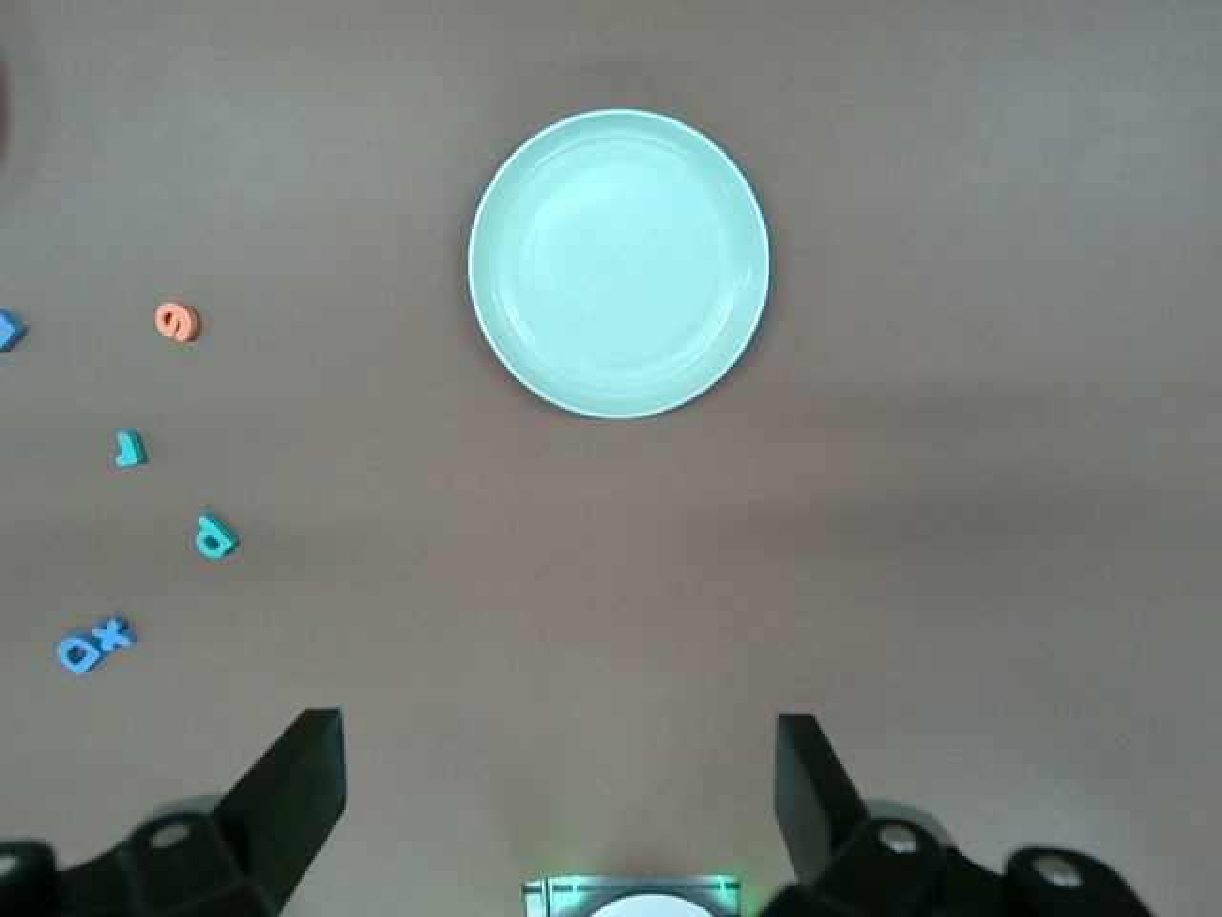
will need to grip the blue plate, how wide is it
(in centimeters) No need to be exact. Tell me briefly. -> Edge to edge, the blue plate spans 20 centimeters.
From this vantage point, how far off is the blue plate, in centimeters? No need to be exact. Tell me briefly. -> Looking through the camera, the blue plate is about 50 centimeters away.
